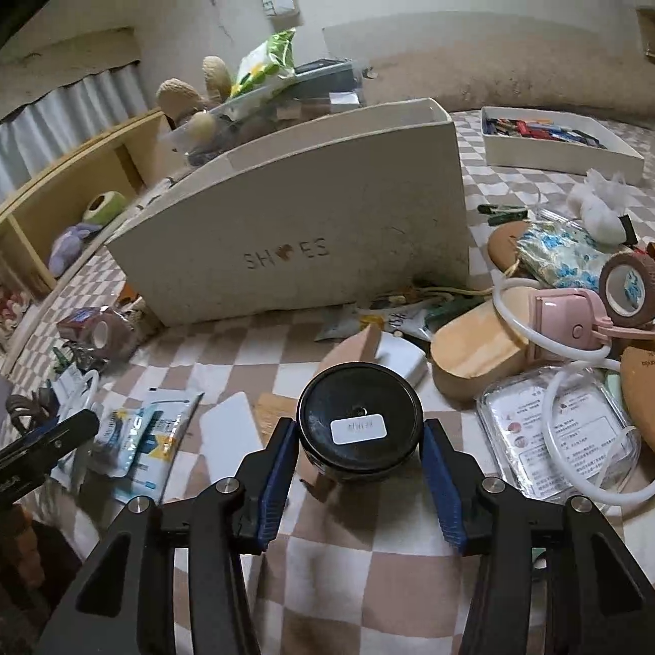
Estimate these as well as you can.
Prompt: Cutting a strip off one side of this photo to lose the black jar but keep the pink fan, which side should I cut, left or right?
(A) right
(B) left
Response: (B) left

Prompt: A mislabeled point sits on the black jar although it was supposed to mark the pink fan. Is the mistake an offset to the right or left?
(A) right
(B) left
Response: (B) left

